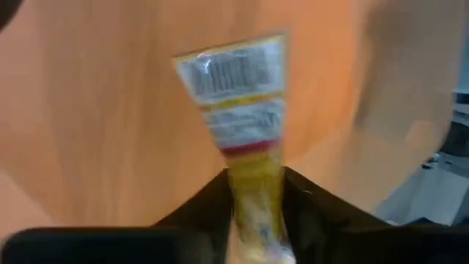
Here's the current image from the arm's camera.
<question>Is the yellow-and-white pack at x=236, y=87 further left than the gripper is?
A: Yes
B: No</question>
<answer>A</answer>
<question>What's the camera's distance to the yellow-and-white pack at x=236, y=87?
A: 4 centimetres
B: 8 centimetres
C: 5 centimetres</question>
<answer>B</answer>
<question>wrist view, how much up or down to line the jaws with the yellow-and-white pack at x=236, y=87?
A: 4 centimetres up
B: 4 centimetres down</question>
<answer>A</answer>
